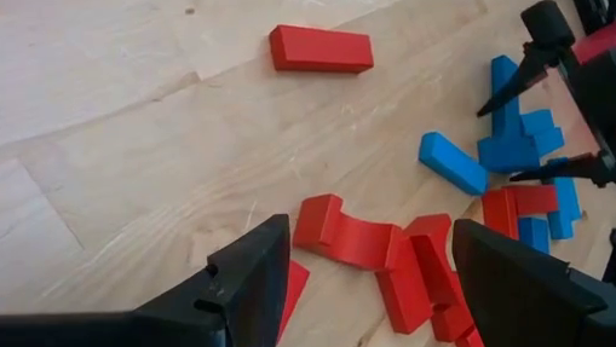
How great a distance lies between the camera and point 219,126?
0.23 metres

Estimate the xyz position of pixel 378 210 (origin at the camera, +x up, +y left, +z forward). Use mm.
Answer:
(-27, -52, 284)

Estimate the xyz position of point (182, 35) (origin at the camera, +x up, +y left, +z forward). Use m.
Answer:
(0.077, 0.070, 0.224)

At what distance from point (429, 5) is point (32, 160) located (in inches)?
13.15

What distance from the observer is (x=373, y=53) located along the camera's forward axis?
307 millimetres

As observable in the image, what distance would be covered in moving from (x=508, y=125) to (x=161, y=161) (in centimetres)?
32.6

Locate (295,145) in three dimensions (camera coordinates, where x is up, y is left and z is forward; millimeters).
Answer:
(18, 7, 253)

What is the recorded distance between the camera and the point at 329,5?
0.29 meters

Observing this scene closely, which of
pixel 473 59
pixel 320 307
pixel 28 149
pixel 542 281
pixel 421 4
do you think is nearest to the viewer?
pixel 542 281

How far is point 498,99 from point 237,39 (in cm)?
26.0

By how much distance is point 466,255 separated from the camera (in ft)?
0.31

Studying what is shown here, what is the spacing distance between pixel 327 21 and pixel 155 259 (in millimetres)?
198

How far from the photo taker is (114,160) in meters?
0.20

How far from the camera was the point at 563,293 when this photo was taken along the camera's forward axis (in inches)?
2.46

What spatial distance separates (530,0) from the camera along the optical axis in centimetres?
49.7

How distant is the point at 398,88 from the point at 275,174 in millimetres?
139

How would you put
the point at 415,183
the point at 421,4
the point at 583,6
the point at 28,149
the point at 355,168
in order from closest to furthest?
the point at 28,149, the point at 355,168, the point at 415,183, the point at 421,4, the point at 583,6

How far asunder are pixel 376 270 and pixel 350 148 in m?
0.09

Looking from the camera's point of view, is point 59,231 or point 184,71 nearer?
point 59,231

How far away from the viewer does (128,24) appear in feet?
0.69

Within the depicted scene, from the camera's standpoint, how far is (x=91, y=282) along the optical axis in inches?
7.19

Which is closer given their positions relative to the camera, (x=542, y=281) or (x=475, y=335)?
(x=542, y=281)

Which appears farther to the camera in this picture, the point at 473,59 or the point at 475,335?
the point at 473,59
